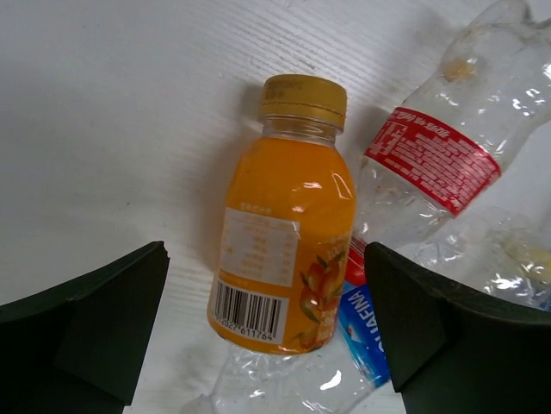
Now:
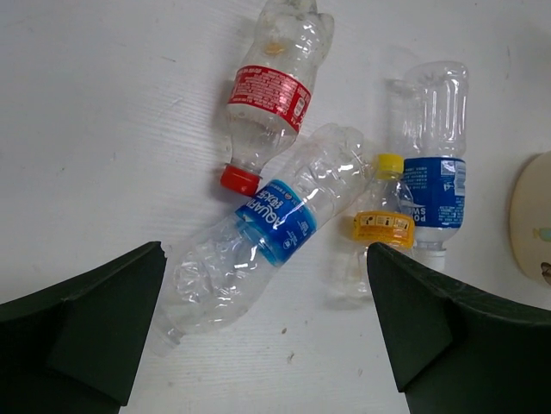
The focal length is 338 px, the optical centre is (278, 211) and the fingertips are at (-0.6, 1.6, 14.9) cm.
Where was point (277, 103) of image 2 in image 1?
[455, 194]
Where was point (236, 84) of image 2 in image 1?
[394, 132]
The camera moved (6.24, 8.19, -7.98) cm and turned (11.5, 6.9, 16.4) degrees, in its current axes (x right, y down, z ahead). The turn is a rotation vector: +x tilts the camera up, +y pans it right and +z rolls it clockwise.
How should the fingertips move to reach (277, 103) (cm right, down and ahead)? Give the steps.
Same point in image 1: (455, 194)
Lens distortion: small
Corrected for the turn = (455, 194) rotated by (-11.5, -6.9, -16.4) degrees = (404, 219)
Disparity in x = 404 − 277 = 127 px
Pixels from centre = 404 − 278 = 126 px
Depth = (focal length × move right − pixels from centre × move ahead) ÷ disparity = (338 × 6.24 − 126 × (-7.98)) ÷ 127 = (2109.12 − (-1005.48)) ÷ 127 = 3114.6 ÷ 127 = 24.5 cm
Right of the camera = (x − centre x) × depth ÷ focal length = (277 − 278) × 24.5 ÷ 338 = -0.1 cm
Down from the camera = (y − centre y) × depth ÷ focal length = (103 − 211) × 24.5 ÷ 338 = -7.8 cm
Offset = (right, down, depth) − fingertips = (-0.1, -7.8, 24.5) − (-0.6, 1.6, 14.9) = (0.5, -9.4, 9.6) cm
Is that point where the fingertips would close? no
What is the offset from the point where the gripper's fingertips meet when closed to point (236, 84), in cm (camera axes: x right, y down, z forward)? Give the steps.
Same point in image 1: (394, 132)
Lens distortion: small
Corrected for the turn = (394, 132) rotated by (-11.5, -6.9, -16.4) degrees = (332, 180)
Disparity in x = 332 − 236 = 96 px
Pixels from centre = 332 − 278 = 54 px
Depth = (focal length × move right − pixels from centre × move ahead) ÷ disparity = (338 × 6.24 − 54 × (-7.98)) ÷ 96 = (2109.12 − (-430.92)) ÷ 96 = 2540.04 ÷ 96 = 26.5 cm
Right of the camera = (x − centre x) × depth ÷ focal length = (236 − 278) × 26.5 ÷ 338 = -3.3 cm
Down from the camera = (y − centre y) × depth ÷ focal length = (84 − 211) × 26.5 ÷ 338 = -10.0 cm
Offset = (right, down, depth) − fingertips = (-3.3, -10.0, 26.5) − (-0.6, 1.6, 14.9) = (-2.7, -11.6, 11.6) cm
Is that point where the fingertips would close? no
